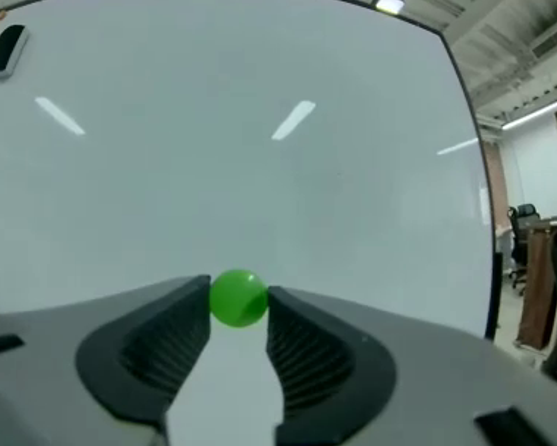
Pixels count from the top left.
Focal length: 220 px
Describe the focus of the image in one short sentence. The image is somewhat soft and blurry, especially on the gripper fingers.
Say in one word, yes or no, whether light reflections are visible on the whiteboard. Yes
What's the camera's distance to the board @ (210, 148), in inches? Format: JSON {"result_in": 10.5}
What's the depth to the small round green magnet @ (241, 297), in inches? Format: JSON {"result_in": 4.4}
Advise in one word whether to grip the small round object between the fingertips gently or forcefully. Gently
